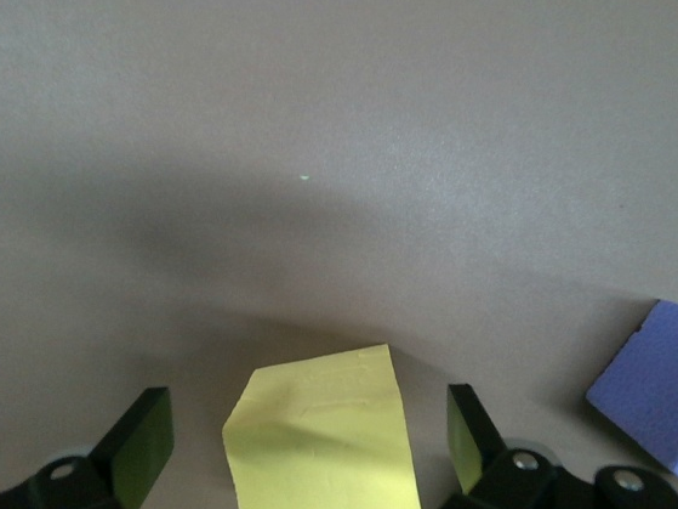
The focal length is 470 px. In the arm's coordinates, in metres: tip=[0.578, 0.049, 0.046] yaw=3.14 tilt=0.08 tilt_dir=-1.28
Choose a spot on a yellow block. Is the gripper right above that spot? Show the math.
Yellow block: pixel (315, 436)
Going straight down, the gripper lands at: (310, 391)
Error right in the picture ≈ 0.003 m
Error up in the picture ≈ -0.008 m
Picture right, in the arm's axes = (cos(yaw), sin(yaw)) = (cos(3.14), sin(3.14)) = (-1.000, 0.002)
Picture up, in the arm's axes = (-sin(yaw), cos(yaw)) = (-0.002, -1.000)
Move = error right × picture right + error up × picture up = 0.003 × (-1.000, 0.002) + (-0.008) × (-0.002, -1.000) = (-0.003, 0.008) m
New position = tip + move = (0.578, 0.049) + (-0.003, 0.008) = (0.575, 0.057) m
Length of the move = √((-0.003)² + 0.008²) = 0.009 m
Lined up (within 0.02 m)? 0.009 < 0.02, so yes
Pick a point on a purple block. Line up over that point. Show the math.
Purple block: pixel (662, 388)
Going straight down, the gripper lands at: (310, 391)
Error right in the picture ≈ 0.137 m
Error up in the picture ≈ -0.010 m
Picture right, in the arm's axes = (cos(yaw), sin(yaw)) = (cos(3.14), sin(3.14)) = (-1.000, 0.002)
Picture up, in the arm's axes = (-sin(yaw), cos(yaw)) = (-0.002, -1.000)
Move = error right × picture right + error up × picture up = 0.137 × (-1.000, 0.002) + (-0.010) × (-0.002, -1.000) = (-0.137, 0.010) m
New position = tip + move = (0.578, 0.049) + (-0.137, 0.010) = (0.441, 0.059) m
Length of the move = √((-0.137)² + 0.010²) = 0.137 m
Lined up already (within 0.02 m)? 0.137 ≥ 0.02, so no
